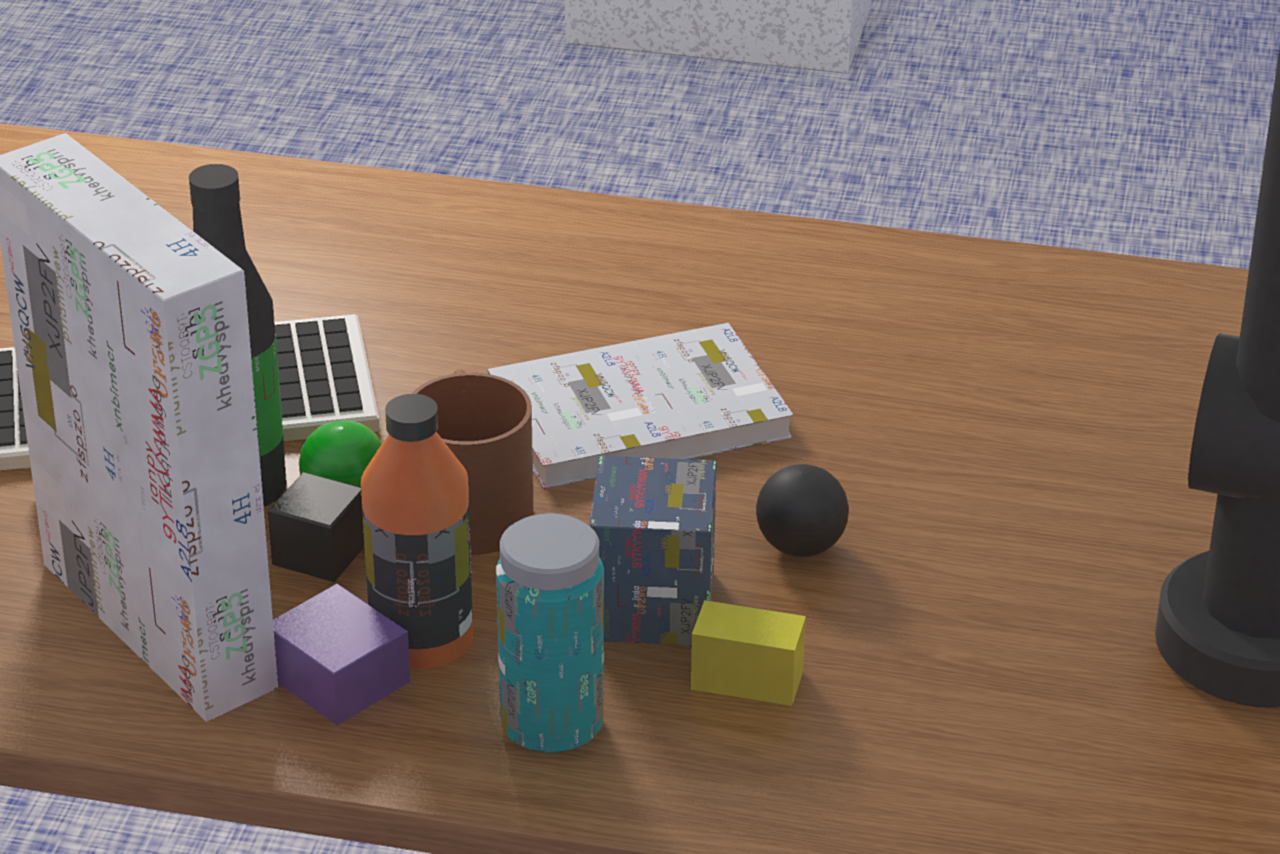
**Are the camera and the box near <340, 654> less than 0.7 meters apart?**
No.

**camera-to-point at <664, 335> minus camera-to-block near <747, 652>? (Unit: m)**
The additional distance from the camera to the point at <664, 335>, beyond the block near <747, 652>, is 0.31 meters.

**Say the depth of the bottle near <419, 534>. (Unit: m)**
The range from the camera to the bottle near <419, 534> is 1.71 meters.

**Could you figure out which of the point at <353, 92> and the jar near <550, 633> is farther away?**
Seen from the camera, of the point at <353, 92> and the jar near <550, 633> the further one is the point at <353, 92>.

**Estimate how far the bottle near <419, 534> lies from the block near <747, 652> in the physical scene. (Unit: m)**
The segment joining the block near <747, 652> and the bottle near <419, 534> has a length of 0.20 meters.

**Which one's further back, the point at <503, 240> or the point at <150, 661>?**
In terms of distance to the camera, between the point at <503, 240> and the point at <150, 661> the larger belongs to the point at <503, 240>.

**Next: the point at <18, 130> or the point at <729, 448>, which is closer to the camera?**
Comparing how far the point at <18, 130> and the point at <729, 448> are from the camera, the nearer is the point at <729, 448>.

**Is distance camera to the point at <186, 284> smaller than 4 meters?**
Yes.

